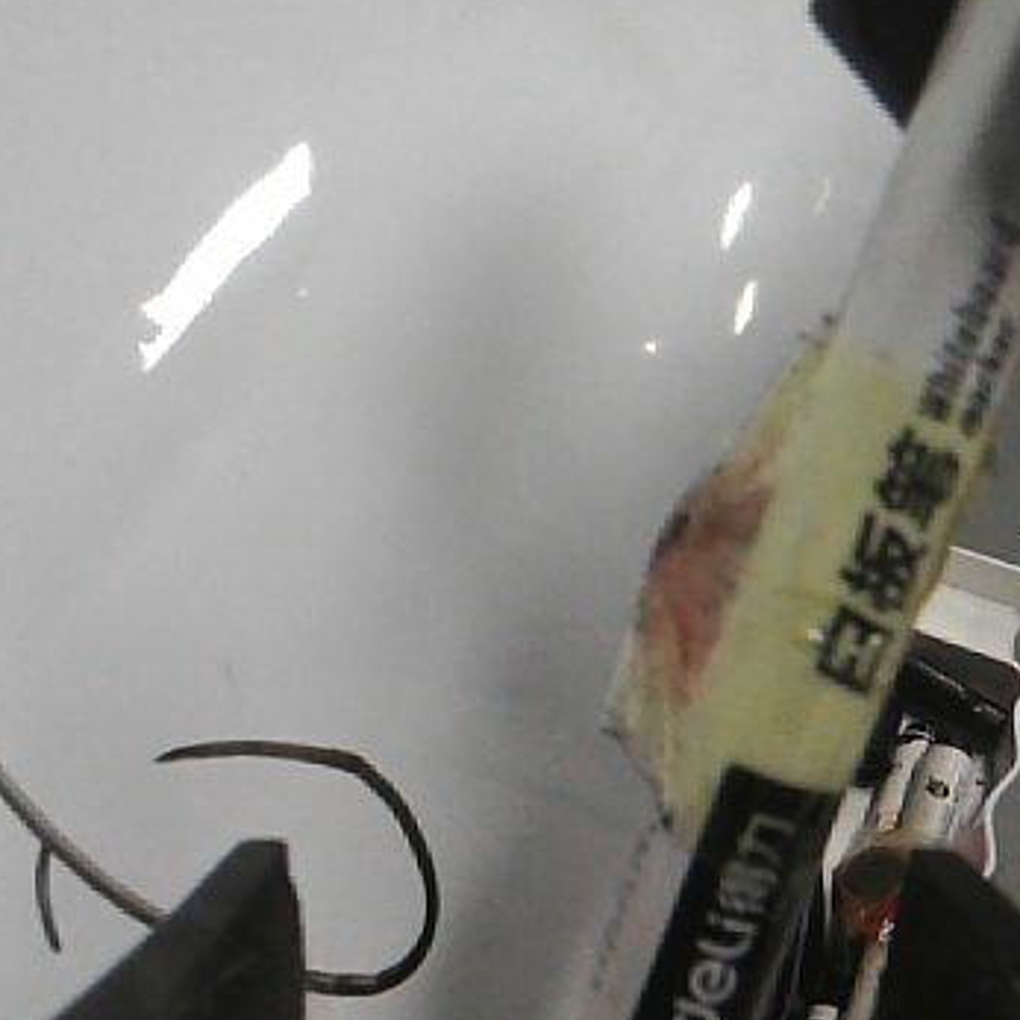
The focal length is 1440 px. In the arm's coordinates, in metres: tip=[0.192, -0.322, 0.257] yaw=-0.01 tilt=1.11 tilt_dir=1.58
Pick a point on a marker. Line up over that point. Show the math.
Marker: pixel (830, 627)
Spot straight below the gripper: (591, 972)
Offset right in the image: about 0.018 m
Offset up in the image: about 0.013 m
Image right, in the arm's axes = (cos(yaw), sin(yaw)) = (cos(-0.01), sin(-0.01)) = (1.000, -0.010)
Image up, in the arm's axes = (-sin(yaw), cos(yaw)) = (0.010, 1.000)
Move = offset right * image right + offset up * image up = 0.018 * (1.000, -0.010) + 0.013 * (0.010, 1.000) = (0.018, 0.013) m
New position = tip + move = (0.192, -0.322) + (0.018, 0.013) = (0.210, -0.309) m
Distance to move = sqrt(0.018^2 + 0.013^2) = 0.022 m
Lined up before moving (within 0.02 m)? 0.022 >= 0.02, so no
